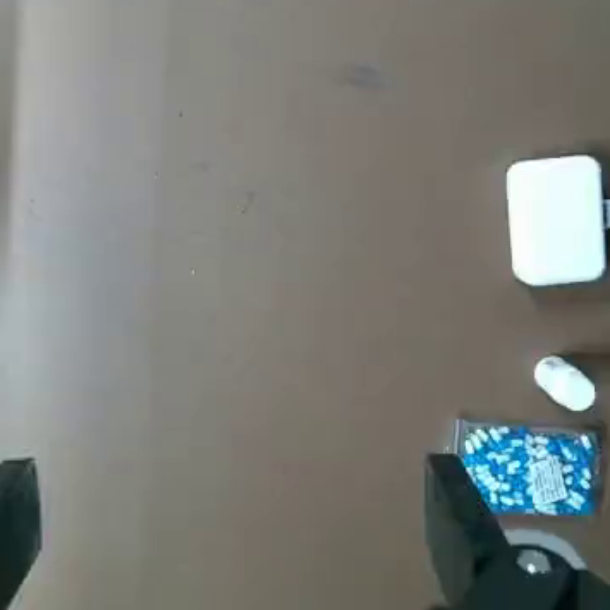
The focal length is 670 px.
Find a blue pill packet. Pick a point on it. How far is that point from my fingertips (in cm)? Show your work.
Where the fingertips would meet: pixel (237, 462), depth ≈ 15.6 cm
Blue pill packet: pixel (530, 468), depth ≈ 61.4 cm
Forward = object depth - fingertip depth = 61.4 - 15.6 = 45.8 cm
Right of the fingertips ≈ 24.6 cm
Down from the fingertips ≈ 16.7 cm
Total distance = √(forward² + right² + down²) = √(45.8² + 24.6² + 16.7²) = 54.6 cm
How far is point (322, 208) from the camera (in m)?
0.60
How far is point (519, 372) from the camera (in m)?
0.61
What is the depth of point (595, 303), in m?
0.61
